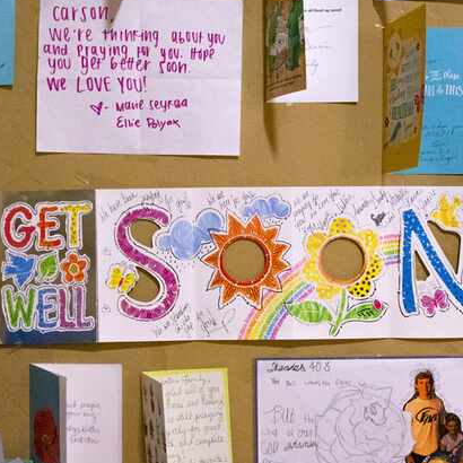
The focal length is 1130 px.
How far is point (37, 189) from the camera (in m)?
1.51
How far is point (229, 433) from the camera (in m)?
1.52
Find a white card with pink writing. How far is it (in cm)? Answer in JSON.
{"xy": [140, 76], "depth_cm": 150.1}
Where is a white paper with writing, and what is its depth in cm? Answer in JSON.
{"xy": [343, 433], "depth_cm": 152.8}
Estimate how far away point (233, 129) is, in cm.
150.9
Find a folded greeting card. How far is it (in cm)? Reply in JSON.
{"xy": [242, 264], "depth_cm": 151.8}
